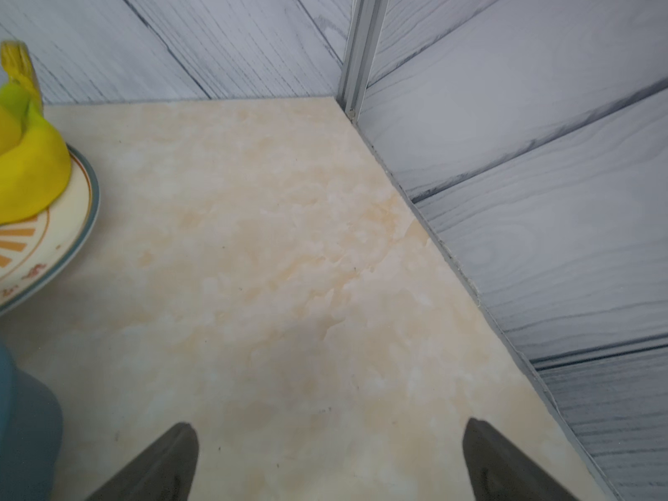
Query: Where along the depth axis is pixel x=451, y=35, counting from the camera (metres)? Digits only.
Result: 0.319
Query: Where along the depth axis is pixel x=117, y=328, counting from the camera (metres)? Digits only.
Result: 0.186
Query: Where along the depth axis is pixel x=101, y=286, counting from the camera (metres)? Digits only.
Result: 0.200
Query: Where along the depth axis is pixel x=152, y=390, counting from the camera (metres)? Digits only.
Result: 0.170
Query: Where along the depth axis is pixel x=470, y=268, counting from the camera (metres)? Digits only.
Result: 0.322
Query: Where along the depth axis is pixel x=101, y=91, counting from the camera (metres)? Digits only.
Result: 0.324
